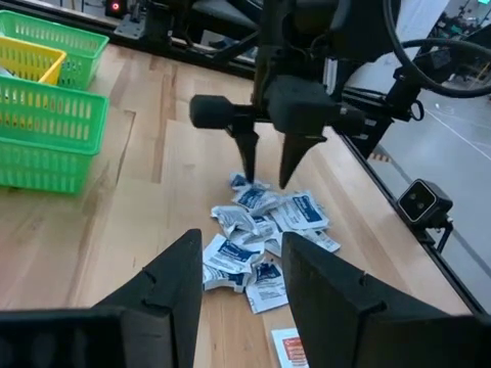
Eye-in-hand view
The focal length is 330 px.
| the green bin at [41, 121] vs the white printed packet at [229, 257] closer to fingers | The white printed packet |
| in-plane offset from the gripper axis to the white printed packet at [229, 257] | 0.2 cm to the right / 10.5 cm down |
